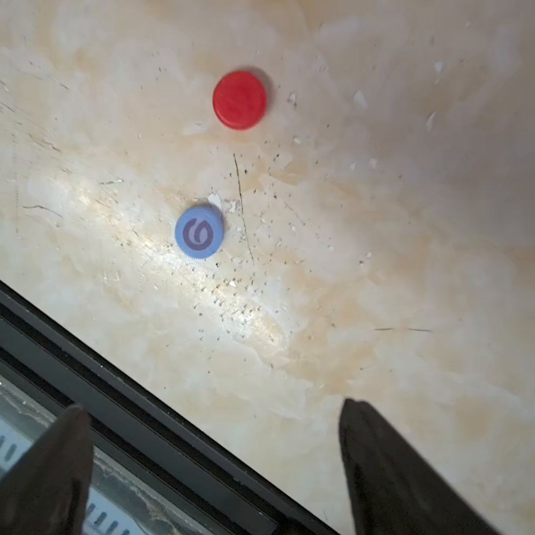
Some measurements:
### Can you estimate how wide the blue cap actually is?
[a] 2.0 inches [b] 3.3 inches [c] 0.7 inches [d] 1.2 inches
[d]

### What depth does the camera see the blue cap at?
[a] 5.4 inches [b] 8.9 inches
[b]

